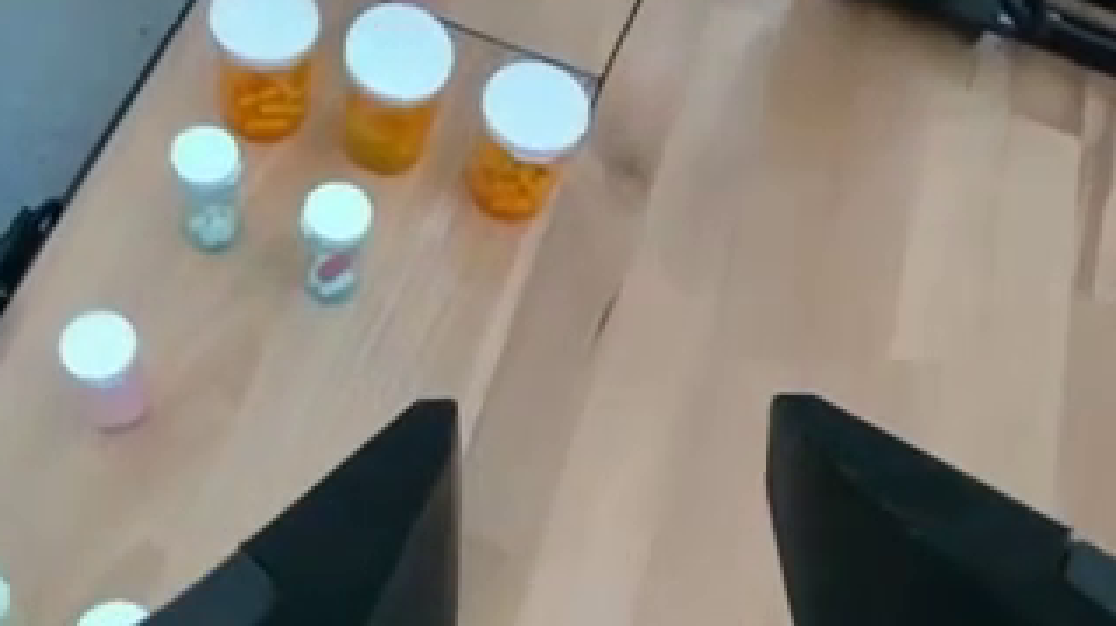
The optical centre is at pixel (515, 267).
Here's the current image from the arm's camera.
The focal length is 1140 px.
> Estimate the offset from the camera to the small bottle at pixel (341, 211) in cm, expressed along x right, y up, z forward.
[-6.9, 1.7, 44.3]
